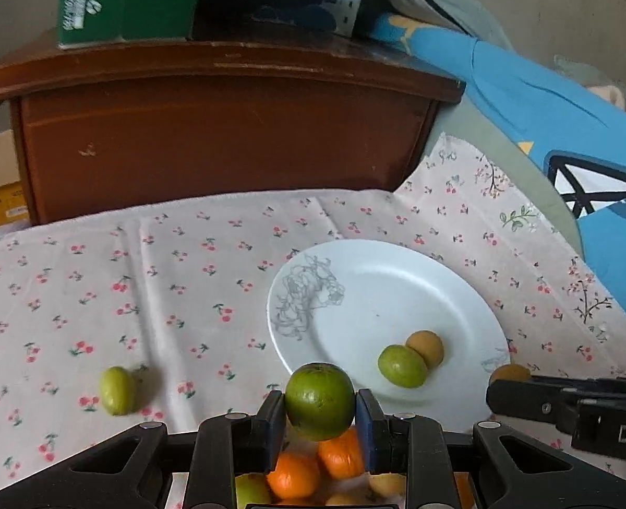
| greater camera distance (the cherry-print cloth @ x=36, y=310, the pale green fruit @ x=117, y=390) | The cherry-print cloth. |
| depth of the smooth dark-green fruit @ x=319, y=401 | 0.135 m. |
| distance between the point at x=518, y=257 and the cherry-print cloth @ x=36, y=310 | 0.451 m. |
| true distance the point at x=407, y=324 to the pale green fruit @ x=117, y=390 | 0.231 m. |
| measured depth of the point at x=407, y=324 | 0.319 m. |
